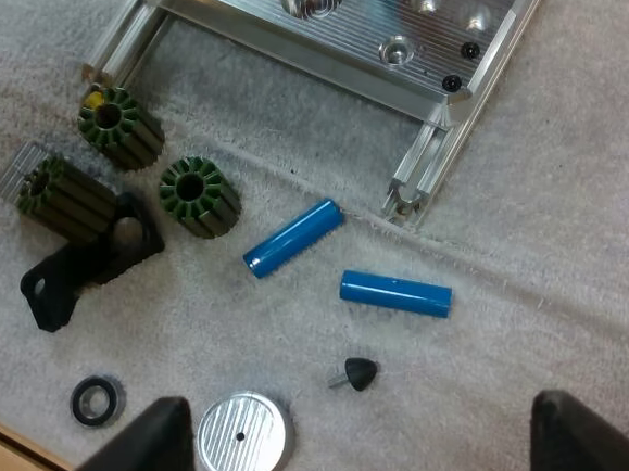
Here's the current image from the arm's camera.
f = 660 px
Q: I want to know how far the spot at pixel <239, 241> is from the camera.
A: about 42.3 cm
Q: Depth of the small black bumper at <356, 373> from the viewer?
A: about 37.2 cm
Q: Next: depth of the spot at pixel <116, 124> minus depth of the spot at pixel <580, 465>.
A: about 33.5 cm
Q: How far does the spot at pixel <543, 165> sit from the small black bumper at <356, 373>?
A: about 17.0 cm
